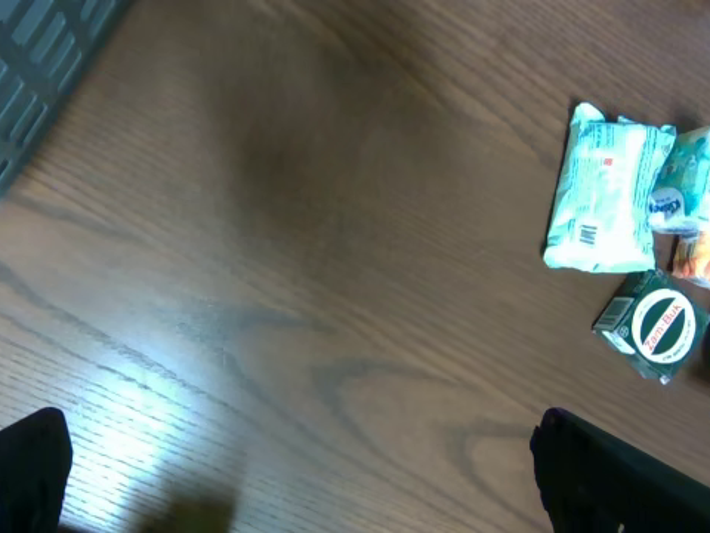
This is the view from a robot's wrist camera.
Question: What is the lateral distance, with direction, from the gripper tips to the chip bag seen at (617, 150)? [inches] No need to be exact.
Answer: right 9 in

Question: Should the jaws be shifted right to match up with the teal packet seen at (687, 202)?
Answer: yes

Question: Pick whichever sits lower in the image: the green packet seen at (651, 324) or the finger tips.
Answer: the finger tips

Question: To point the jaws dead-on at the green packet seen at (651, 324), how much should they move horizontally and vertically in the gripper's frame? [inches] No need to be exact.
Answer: right 10 in / down 5 in

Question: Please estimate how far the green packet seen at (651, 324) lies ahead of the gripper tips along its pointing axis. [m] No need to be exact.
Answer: 0.23 m

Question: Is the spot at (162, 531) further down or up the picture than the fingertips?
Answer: down

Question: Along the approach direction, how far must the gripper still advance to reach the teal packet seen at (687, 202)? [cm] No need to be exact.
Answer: 25 cm

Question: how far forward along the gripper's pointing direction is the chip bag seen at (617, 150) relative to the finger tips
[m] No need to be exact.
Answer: 0.27 m

